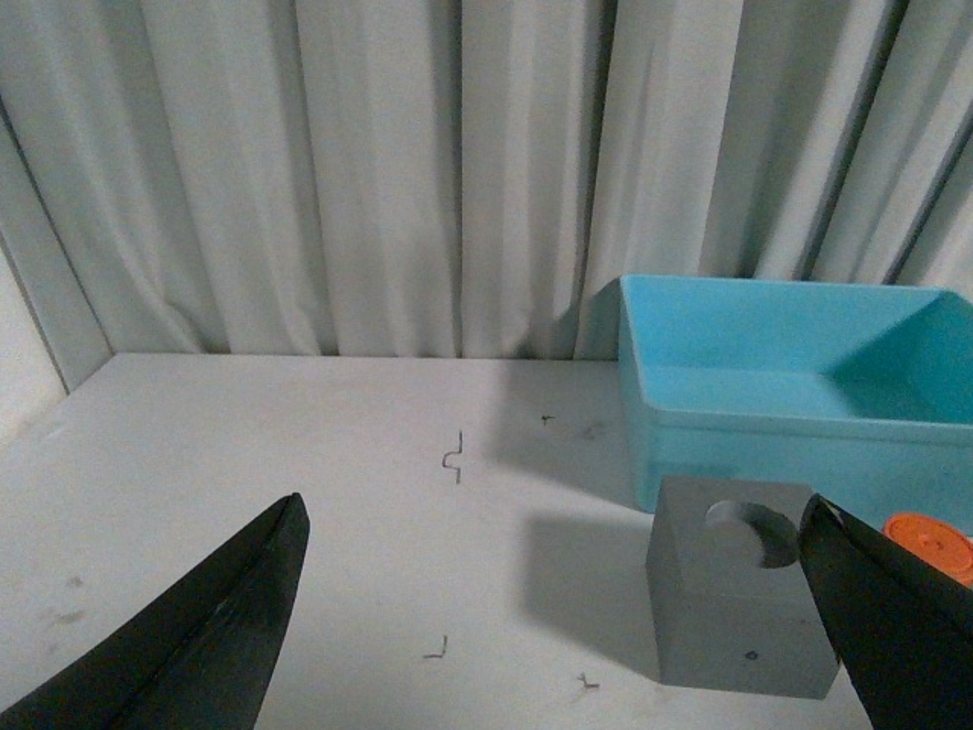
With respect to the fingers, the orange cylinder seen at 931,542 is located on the right.
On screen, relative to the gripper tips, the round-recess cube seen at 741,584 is lower.
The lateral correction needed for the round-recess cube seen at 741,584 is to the right.
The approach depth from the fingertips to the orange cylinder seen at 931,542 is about 16.4cm.
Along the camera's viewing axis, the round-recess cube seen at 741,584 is 30.8cm out.
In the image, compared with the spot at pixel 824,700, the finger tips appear higher.
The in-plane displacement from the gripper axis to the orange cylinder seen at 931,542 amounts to 23.9cm to the right and 17.8cm down.
